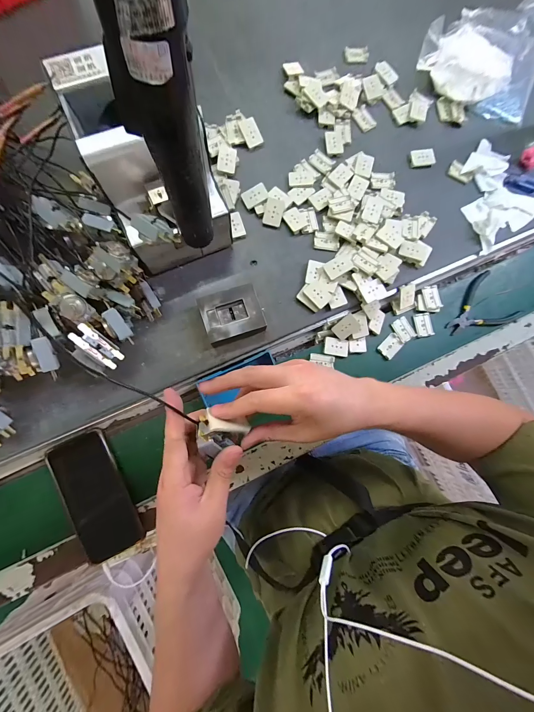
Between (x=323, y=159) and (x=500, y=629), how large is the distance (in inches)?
22.10

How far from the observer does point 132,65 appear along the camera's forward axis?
0.452ft

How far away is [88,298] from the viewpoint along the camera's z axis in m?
0.323

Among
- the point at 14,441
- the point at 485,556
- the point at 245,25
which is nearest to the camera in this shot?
the point at 485,556

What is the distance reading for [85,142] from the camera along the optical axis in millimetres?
275

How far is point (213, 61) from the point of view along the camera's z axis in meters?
0.466

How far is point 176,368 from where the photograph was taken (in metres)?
0.387

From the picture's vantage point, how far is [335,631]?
0.235 meters

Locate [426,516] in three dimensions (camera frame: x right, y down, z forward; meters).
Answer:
(0.172, 0.173, 0.306)

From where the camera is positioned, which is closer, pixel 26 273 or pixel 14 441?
pixel 26 273

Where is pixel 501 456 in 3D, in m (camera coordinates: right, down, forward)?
(0.242, 0.103, 0.292)

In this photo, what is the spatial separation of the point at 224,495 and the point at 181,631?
12.4 centimetres

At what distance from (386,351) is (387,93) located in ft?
1.395

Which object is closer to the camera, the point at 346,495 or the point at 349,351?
the point at 346,495

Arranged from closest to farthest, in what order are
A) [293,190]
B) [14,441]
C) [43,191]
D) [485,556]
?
[485,556], [43,191], [14,441], [293,190]

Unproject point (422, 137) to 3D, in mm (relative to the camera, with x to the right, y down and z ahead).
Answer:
(255, -358, 464)

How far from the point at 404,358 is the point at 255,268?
0.894 feet

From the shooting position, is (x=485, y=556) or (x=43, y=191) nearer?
(x=485, y=556)

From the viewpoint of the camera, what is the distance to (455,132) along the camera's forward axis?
1.532ft

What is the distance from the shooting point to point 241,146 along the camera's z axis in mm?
443

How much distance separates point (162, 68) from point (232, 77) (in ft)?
1.494

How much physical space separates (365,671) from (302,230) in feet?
1.551

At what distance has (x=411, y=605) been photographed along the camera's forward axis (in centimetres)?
23.3
